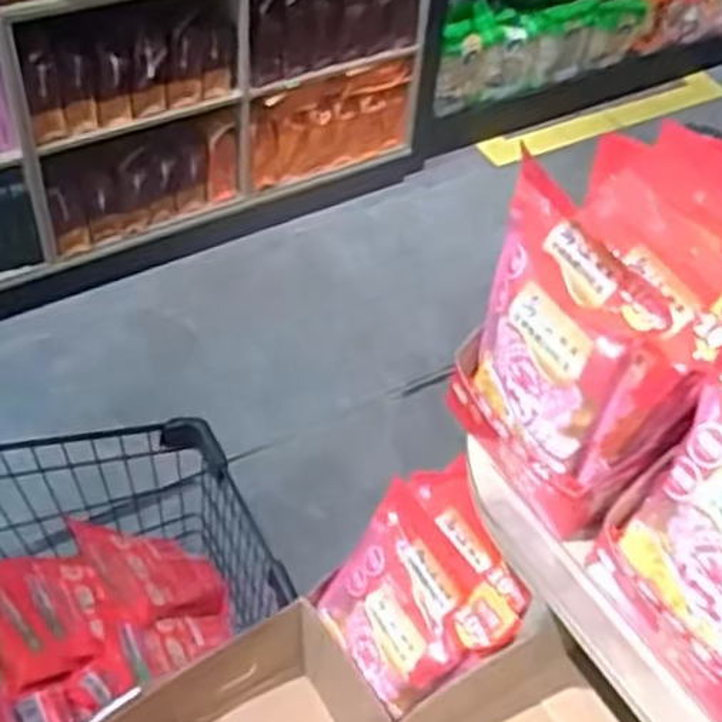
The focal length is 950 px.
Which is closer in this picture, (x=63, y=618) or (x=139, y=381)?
(x=63, y=618)

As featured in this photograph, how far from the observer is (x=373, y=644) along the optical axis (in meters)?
0.842

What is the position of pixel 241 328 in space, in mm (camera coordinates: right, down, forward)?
(-266, -72, 2135)

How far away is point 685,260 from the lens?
63.4 centimetres

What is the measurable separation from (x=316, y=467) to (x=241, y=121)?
32.12 inches

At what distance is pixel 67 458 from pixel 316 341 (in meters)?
1.034

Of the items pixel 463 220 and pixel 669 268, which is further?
pixel 463 220

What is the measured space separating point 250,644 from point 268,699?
0.274 feet

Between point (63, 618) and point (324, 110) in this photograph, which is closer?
point (63, 618)

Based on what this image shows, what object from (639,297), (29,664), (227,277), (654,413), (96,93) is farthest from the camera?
(227,277)

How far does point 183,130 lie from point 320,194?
42.7 cm

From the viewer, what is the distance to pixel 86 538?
46.78 inches

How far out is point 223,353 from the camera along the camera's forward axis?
2.093 metres

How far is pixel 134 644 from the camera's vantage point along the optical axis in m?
1.098

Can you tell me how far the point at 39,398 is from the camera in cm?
197.7

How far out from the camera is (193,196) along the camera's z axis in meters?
2.230

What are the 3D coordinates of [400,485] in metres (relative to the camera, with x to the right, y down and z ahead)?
(0.035, 0.110, 0.840)

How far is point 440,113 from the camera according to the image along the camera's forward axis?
8.344ft

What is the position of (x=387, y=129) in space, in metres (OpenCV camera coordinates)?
(0.067, -0.587, 2.409)

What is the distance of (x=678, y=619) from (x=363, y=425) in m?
1.396

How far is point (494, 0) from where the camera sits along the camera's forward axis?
8.447ft

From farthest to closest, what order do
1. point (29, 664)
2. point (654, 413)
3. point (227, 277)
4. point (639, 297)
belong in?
point (227, 277) > point (29, 664) > point (654, 413) > point (639, 297)

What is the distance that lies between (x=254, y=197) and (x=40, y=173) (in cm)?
55.2
